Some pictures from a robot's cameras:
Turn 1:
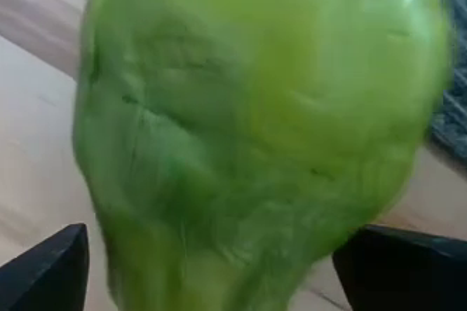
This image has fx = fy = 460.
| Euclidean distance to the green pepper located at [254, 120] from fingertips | 42 millimetres |
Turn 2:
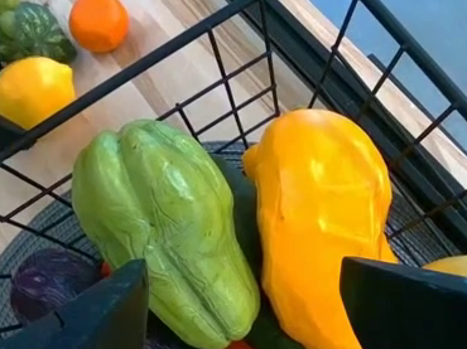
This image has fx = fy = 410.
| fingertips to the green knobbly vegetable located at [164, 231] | 53 millimetres |
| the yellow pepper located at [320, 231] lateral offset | 34 millimetres to the right |
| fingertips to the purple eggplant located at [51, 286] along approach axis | 63 millimetres |
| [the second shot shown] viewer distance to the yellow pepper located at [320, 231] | 163 millimetres |
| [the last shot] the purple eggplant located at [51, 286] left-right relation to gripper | left |
